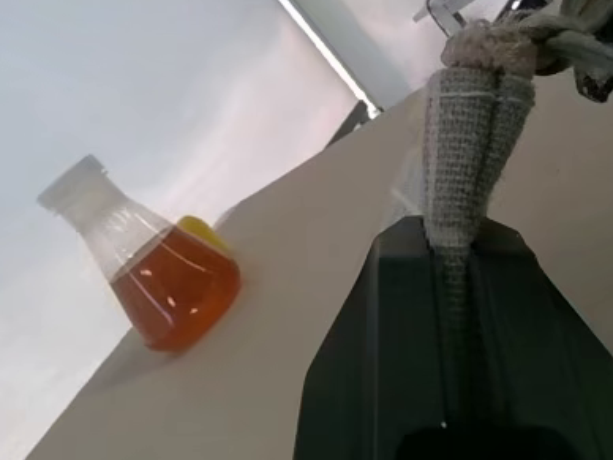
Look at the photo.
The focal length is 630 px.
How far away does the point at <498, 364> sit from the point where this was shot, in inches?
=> 2.4
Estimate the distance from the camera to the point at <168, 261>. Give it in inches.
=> 20.6
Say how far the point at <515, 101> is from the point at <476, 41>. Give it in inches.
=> 0.4
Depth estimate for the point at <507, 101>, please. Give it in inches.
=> 2.9
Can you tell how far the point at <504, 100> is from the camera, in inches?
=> 2.9
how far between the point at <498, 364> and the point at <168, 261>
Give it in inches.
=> 18.8
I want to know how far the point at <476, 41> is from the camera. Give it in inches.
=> 3.0
